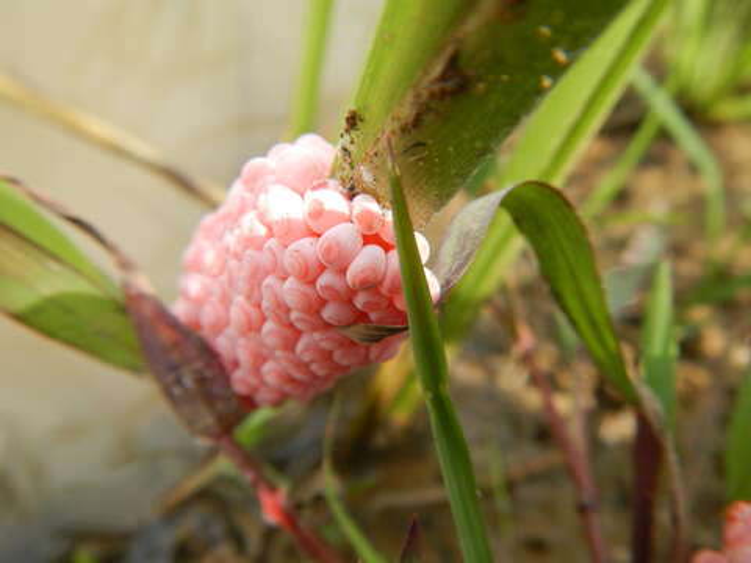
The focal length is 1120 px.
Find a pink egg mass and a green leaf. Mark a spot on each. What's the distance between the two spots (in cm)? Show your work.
Pink egg mass: at (293, 276), depth ≈ 7.4 cm
Green leaf: at (553, 260), depth ≈ 8.8 cm
Difference in the image plane ≈ 1.9 cm
Depth difference = 8.8 - 7.4 = 1.4 cm
Straight-line distance = √(difference in the image plane² + depth difference²) = √(1.9² + 1.4²) = 2.4 cm
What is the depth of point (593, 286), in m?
0.089
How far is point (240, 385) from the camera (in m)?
0.091
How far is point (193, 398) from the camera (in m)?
0.092
